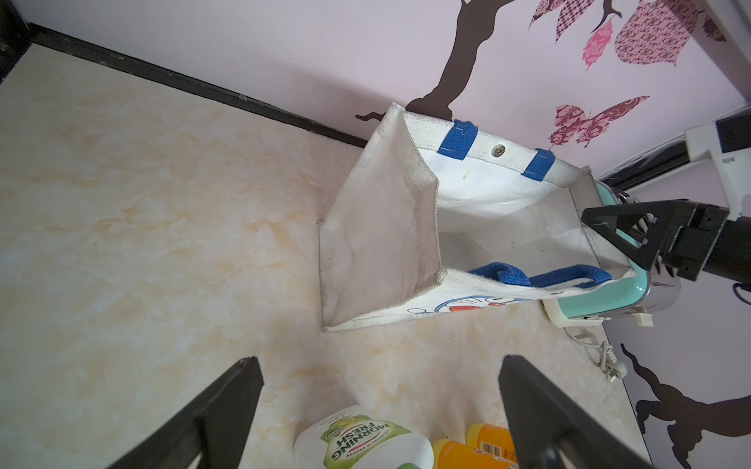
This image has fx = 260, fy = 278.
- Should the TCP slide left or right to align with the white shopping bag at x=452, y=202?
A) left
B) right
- B)
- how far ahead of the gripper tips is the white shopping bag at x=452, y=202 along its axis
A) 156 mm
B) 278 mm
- B)
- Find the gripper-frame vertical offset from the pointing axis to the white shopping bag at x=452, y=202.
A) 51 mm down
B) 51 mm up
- A)
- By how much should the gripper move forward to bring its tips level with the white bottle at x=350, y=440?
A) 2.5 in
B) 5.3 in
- A)
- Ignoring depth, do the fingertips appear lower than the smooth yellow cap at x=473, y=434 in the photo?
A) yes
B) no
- B)
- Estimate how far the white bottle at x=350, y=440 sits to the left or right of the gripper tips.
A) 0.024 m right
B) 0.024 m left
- B)
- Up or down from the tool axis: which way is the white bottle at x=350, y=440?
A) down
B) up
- A)
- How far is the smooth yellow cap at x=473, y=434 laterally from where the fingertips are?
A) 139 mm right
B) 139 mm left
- A)
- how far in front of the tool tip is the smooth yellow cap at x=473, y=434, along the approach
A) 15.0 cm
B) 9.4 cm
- A)
